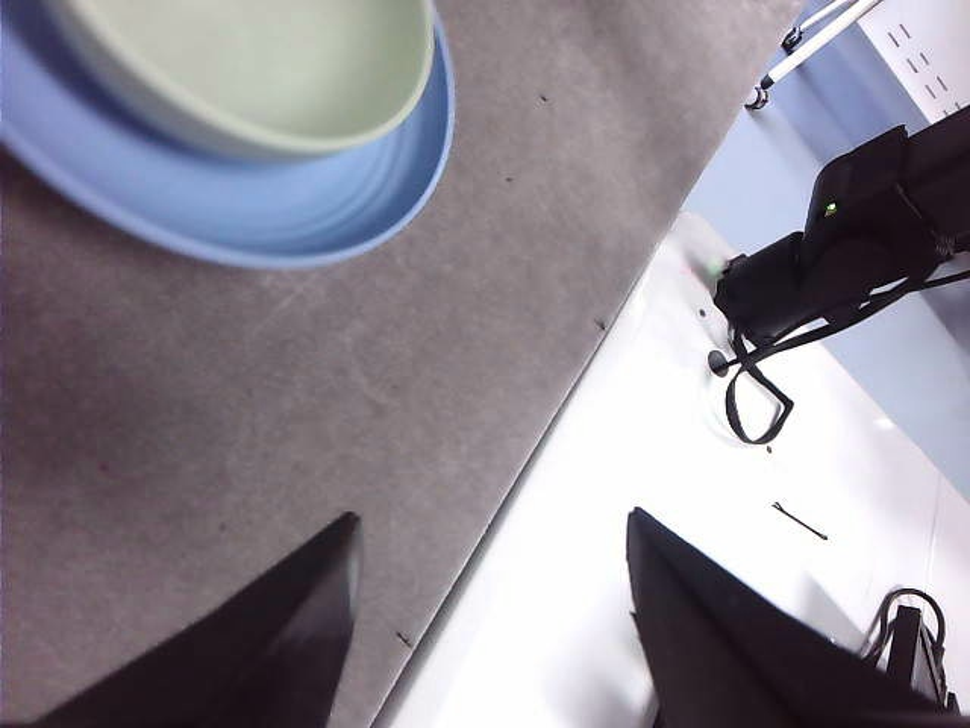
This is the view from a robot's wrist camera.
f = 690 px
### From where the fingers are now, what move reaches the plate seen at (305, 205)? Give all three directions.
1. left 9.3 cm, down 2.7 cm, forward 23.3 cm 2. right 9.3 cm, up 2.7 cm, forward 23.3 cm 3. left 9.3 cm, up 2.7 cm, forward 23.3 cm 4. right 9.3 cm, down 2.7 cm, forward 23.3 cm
3

